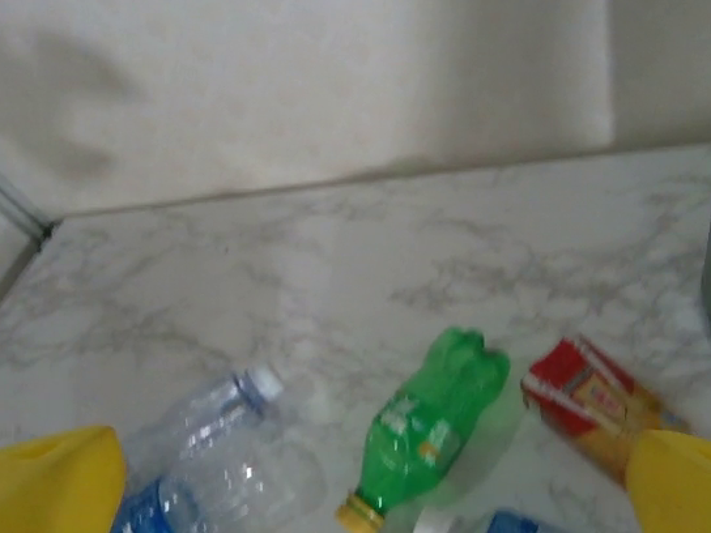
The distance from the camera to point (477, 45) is 463mm.
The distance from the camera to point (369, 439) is 360mm.
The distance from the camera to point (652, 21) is 417mm.
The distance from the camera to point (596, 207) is 478mm.
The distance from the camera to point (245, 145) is 616mm.
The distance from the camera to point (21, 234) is 816mm.
